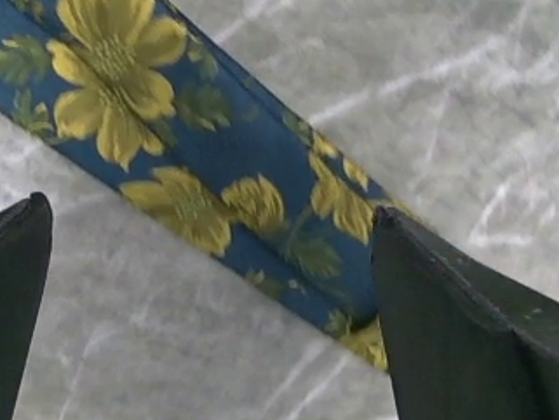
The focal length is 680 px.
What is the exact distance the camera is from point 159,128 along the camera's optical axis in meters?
0.225

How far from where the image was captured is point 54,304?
0.780 ft

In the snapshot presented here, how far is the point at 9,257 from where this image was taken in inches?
4.78

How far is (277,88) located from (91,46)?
0.220 feet

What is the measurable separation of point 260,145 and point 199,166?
2.2 cm

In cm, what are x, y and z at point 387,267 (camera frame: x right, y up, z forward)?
(2.2, -1.1, 14.2)

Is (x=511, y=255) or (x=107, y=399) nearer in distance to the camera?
(x=107, y=399)

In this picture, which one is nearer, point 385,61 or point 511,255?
point 385,61

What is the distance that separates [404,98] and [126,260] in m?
0.118

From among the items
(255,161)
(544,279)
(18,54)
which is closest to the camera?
(18,54)

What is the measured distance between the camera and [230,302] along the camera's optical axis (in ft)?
0.839

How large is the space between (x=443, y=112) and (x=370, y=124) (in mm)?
30

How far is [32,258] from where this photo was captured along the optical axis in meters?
0.134

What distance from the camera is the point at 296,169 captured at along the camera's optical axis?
24.0 cm

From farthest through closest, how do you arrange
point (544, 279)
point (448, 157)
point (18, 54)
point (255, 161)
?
1. point (544, 279)
2. point (448, 157)
3. point (255, 161)
4. point (18, 54)

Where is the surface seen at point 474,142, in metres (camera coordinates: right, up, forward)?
(0.075, 0.027, 0.268)

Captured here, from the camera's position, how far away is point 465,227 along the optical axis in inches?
10.85

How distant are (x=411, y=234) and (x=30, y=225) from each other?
7.3cm

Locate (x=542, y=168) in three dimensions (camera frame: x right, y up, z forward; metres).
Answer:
(0.105, 0.017, 0.279)

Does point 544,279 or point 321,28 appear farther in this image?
point 544,279

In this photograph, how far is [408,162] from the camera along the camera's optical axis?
26.2cm

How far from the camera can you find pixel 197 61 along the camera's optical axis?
0.722 feet
